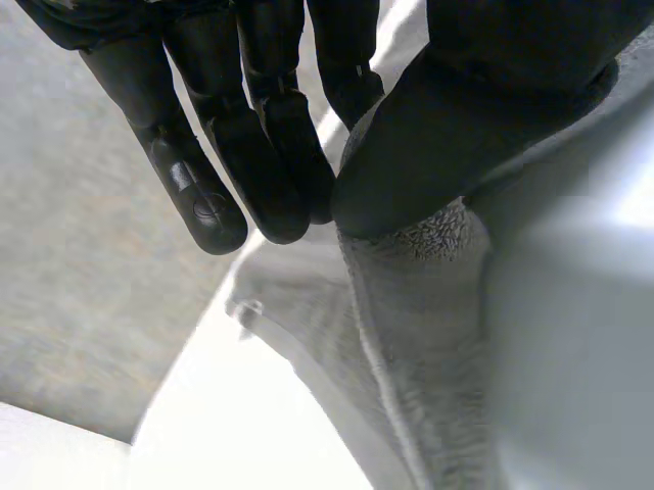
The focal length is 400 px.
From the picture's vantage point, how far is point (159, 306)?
59.2cm

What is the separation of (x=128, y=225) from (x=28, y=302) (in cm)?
16.2

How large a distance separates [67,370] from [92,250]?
0.172 m

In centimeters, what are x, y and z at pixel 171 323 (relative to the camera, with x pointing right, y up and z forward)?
(-23.5, -11.2, 60.0)

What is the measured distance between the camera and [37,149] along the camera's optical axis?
0.516 metres

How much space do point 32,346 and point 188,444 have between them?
0.304 meters

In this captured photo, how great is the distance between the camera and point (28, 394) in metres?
0.542

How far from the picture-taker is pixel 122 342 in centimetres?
57.9

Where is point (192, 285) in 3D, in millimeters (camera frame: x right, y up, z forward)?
(-205, -56, 606)

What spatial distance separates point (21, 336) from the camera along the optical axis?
53.2 centimetres

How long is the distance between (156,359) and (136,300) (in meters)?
0.096

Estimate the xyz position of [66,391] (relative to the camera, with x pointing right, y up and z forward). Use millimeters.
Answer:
(-367, -202, 559)

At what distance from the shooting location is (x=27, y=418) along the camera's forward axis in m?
0.518

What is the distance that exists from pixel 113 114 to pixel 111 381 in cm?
37.8

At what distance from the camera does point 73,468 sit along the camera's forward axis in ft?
1.576

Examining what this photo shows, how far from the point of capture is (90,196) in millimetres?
544

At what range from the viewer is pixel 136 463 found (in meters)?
0.502

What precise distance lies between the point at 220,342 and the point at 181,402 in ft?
0.282
